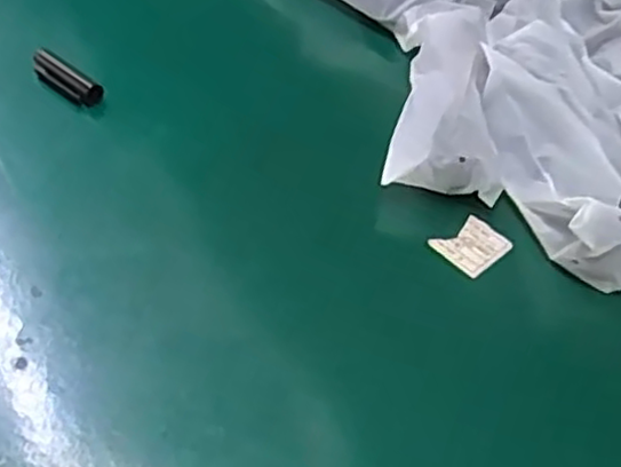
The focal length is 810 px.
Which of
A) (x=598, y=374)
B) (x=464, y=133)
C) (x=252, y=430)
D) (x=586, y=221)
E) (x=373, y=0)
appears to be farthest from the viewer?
(x=252, y=430)

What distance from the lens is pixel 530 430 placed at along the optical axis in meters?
0.659

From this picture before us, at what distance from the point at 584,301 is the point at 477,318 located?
92 mm

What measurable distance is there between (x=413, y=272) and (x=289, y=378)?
257mm

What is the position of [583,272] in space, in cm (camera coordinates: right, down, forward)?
(11.0, 1.6, 32.1)

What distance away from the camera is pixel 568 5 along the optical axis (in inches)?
15.72

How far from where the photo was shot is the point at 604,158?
343 mm

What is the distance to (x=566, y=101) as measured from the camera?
357mm

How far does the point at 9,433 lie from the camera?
94.0 cm

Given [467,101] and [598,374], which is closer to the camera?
[467,101]

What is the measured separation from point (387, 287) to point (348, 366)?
0.456 ft

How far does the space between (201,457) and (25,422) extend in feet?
0.693

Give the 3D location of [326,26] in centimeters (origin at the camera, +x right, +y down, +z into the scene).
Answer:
(1.0, -12.1, 47.9)

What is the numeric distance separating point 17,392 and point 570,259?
80.5cm

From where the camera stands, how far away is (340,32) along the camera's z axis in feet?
1.545

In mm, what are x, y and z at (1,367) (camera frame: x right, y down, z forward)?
(-359, 157, 951)

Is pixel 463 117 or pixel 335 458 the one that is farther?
pixel 335 458

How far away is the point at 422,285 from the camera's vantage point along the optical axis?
615 mm

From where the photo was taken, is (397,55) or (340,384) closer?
(397,55)

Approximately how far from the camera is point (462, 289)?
0.602 meters

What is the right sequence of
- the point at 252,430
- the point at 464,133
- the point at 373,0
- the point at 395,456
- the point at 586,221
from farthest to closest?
1. the point at 252,430
2. the point at 395,456
3. the point at 373,0
4. the point at 464,133
5. the point at 586,221

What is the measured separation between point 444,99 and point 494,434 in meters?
0.416

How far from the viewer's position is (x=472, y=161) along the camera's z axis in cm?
33.7
